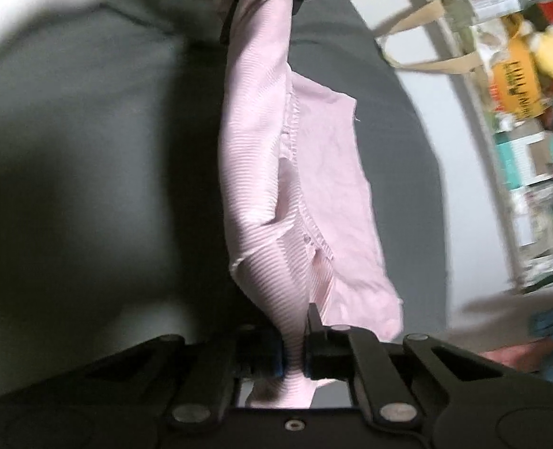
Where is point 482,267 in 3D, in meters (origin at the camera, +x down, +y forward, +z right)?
(0.152, 1.095, 0.727)

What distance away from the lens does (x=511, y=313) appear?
4.133 feet

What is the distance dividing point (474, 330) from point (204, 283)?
5.252ft

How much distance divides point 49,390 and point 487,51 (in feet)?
2.98

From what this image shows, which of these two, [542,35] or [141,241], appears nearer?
[141,241]

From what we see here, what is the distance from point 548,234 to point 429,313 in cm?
88.7

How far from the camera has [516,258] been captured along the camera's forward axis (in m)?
1.00

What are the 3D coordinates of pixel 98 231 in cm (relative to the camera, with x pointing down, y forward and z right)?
(0.3, 15.5, -8.5)

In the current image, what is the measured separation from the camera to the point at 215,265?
20.5cm

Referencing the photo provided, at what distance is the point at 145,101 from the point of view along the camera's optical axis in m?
0.20

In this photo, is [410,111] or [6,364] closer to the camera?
[6,364]

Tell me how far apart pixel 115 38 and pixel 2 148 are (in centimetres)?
10.5

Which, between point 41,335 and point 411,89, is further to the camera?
point 411,89

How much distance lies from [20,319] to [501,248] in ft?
4.00

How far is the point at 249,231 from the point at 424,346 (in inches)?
2.47

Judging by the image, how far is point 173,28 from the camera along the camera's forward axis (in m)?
0.22

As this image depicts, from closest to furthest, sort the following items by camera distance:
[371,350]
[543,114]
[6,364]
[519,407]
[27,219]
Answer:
[519,407]
[371,350]
[6,364]
[27,219]
[543,114]

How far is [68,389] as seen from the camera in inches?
2.30

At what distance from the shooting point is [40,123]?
140 millimetres

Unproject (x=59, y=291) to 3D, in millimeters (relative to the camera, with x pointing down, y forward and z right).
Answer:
(29, 132, -95)

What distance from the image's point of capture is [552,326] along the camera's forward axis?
82.9 centimetres

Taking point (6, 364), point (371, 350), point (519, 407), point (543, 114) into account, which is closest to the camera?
point (519, 407)

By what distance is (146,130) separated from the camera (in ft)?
0.63
